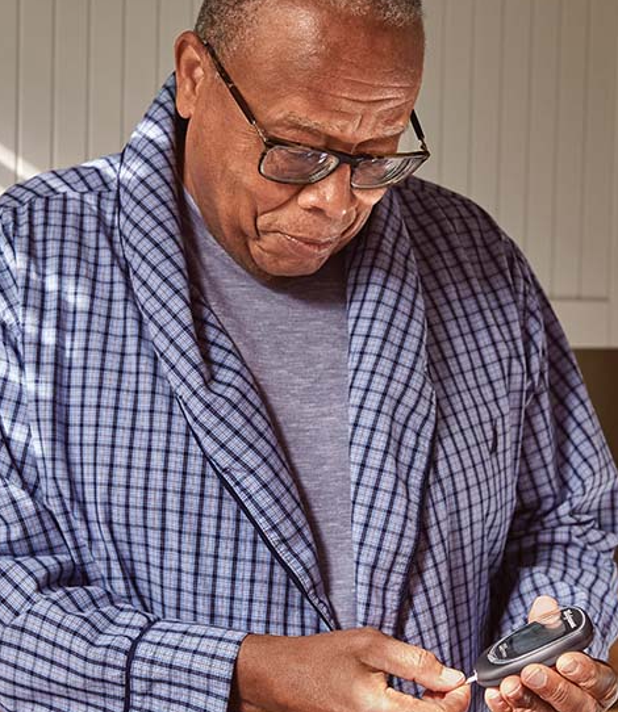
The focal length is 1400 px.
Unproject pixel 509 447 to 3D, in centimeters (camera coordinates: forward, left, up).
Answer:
(130, -19, -9)

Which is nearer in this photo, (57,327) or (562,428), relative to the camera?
(57,327)

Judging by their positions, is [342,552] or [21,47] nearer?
[342,552]

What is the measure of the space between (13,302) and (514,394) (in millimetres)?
472

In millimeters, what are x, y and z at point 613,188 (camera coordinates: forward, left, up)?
(2114, -455, 250)

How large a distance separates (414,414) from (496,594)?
23cm

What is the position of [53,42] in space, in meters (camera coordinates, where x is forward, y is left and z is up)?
(1.80, 0.33, 0.40)

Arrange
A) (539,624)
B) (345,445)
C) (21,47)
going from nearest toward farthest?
(539,624), (345,445), (21,47)

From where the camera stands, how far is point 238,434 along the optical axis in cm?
115

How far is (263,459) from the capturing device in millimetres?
1150

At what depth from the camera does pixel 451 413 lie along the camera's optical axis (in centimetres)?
128

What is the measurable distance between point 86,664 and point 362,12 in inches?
21.3

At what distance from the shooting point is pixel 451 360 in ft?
4.30

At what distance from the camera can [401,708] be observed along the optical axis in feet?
3.22

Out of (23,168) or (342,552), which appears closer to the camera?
(342,552)

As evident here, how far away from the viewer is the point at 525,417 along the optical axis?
4.43 ft

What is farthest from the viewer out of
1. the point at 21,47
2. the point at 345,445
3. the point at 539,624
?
the point at 21,47

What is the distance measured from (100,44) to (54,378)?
2.57ft

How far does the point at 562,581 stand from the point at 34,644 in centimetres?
49

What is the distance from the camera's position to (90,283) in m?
1.20

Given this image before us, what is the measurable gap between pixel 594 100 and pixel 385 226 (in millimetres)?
893

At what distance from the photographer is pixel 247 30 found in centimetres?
110

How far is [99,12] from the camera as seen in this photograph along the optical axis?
182 centimetres
